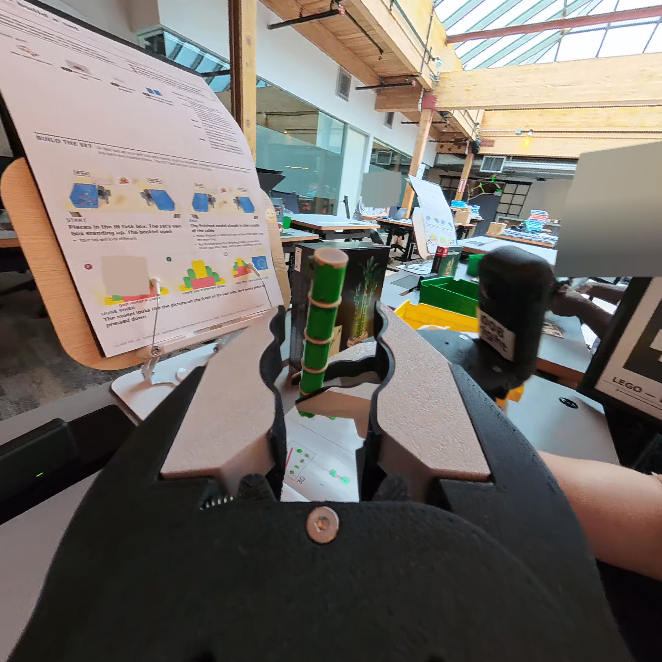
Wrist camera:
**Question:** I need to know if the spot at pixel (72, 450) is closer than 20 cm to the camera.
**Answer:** No

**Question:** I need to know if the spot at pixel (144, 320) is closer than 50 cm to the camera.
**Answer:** Yes

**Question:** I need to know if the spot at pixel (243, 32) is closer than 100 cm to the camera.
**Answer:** No

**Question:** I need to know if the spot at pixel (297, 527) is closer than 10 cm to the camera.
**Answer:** Yes

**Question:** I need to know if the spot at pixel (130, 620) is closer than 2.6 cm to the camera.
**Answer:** No

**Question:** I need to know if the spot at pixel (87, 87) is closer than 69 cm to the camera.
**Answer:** Yes

